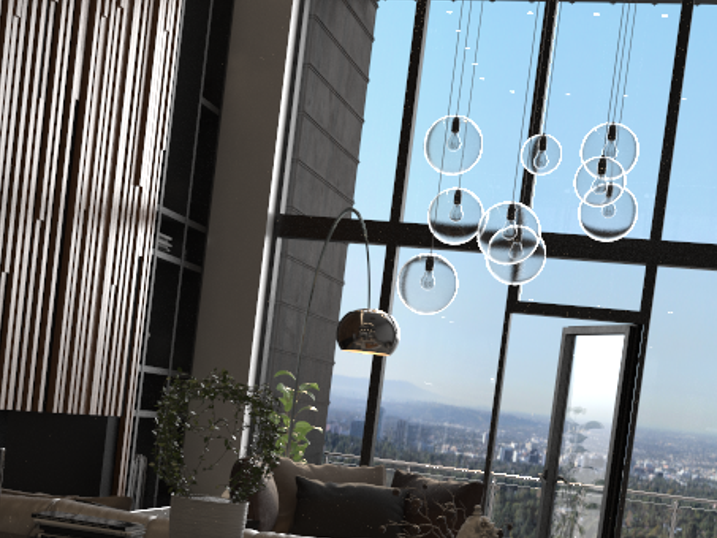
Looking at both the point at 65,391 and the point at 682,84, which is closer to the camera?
the point at 65,391

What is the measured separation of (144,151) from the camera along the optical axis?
8098 mm

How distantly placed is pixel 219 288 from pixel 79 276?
2474 millimetres

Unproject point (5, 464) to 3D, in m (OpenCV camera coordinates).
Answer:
(-1.99, 1.09, 7.64)

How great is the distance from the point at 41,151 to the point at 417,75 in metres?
3.64

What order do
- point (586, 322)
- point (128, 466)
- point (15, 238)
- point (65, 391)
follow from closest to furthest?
point (15, 238) → point (65, 391) → point (128, 466) → point (586, 322)

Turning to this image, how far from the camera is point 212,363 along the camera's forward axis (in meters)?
9.75

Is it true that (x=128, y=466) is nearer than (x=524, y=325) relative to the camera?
Yes

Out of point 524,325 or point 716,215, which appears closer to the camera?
point 716,215

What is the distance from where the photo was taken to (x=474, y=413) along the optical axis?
9.60 m

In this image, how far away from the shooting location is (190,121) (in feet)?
31.1

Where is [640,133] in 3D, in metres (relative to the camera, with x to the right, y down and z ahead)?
(1.82, -0.85, 9.61)

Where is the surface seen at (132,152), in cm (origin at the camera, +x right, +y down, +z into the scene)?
(-129, -66, 800)

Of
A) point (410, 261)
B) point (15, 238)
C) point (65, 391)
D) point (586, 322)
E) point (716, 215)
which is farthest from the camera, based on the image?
point (586, 322)

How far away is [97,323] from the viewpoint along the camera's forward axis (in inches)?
301

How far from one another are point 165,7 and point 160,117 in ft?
2.04

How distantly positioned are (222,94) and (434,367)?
241 cm

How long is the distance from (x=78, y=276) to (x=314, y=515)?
6.15ft

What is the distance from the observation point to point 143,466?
919 cm

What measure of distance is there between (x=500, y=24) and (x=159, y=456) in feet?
21.8

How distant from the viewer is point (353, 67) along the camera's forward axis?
10.1 meters

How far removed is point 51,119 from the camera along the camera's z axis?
6.90 meters

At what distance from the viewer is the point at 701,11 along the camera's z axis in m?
9.64
